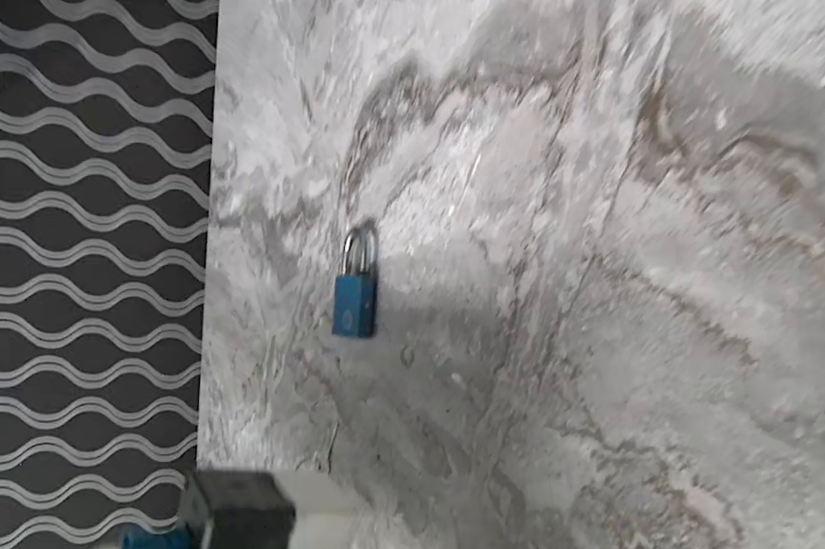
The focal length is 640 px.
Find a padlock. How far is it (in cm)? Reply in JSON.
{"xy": [357, 286], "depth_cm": 36.8}
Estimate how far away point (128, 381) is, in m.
0.731
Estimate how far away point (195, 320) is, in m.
0.770
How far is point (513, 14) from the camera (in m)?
0.276
